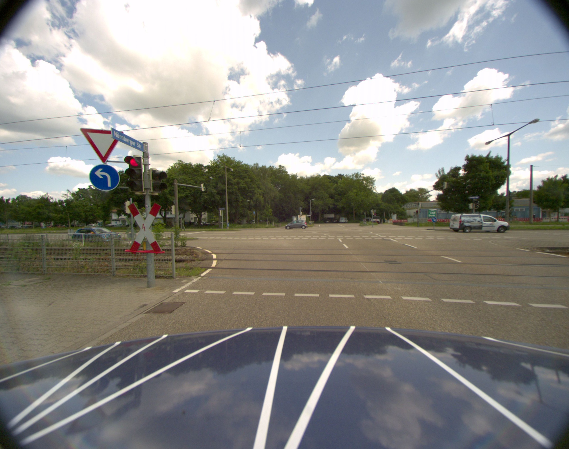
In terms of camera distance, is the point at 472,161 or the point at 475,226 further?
the point at 472,161

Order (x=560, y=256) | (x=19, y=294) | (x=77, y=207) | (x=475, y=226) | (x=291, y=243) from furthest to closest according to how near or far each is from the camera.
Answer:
(x=77, y=207)
(x=475, y=226)
(x=291, y=243)
(x=560, y=256)
(x=19, y=294)

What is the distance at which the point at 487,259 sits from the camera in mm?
7582

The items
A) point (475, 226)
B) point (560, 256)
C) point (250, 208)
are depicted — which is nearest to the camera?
point (560, 256)

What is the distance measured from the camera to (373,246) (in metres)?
11.3

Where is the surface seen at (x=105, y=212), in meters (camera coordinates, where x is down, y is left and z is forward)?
(-3.92, 50.23, 55.76)

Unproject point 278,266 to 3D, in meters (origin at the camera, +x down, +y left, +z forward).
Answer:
(1.51, 0.26, 7.53)

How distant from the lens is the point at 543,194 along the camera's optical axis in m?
32.6

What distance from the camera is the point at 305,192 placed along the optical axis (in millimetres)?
70816

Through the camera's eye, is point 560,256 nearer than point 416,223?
Yes

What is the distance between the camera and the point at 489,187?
31810mm

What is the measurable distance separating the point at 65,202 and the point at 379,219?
78974 millimetres

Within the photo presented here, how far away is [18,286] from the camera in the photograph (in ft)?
18.5

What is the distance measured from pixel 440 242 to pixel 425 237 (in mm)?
3133

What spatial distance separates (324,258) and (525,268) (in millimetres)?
6234

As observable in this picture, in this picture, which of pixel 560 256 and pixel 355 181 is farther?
pixel 355 181

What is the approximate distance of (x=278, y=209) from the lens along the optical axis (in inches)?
2358

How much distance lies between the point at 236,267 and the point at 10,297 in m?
5.50

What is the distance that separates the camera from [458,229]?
62.7 feet

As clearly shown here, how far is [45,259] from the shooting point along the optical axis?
20.6ft

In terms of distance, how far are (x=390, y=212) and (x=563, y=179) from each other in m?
31.4

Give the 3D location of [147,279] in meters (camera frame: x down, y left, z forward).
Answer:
(1.53, 4.04, 5.85)

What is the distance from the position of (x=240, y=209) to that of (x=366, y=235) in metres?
31.8
